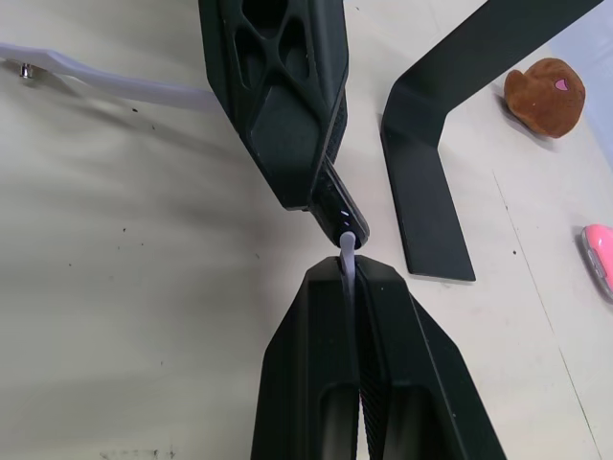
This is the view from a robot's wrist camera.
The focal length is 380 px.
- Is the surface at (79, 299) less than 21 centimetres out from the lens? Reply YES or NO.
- YES
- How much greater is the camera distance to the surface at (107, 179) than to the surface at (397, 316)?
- 5.4 centimetres
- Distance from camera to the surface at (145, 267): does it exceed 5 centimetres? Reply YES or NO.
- YES
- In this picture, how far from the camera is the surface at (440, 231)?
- 22.3 centimetres
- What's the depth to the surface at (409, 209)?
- 21.3 centimetres
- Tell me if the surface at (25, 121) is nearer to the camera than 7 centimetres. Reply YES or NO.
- NO
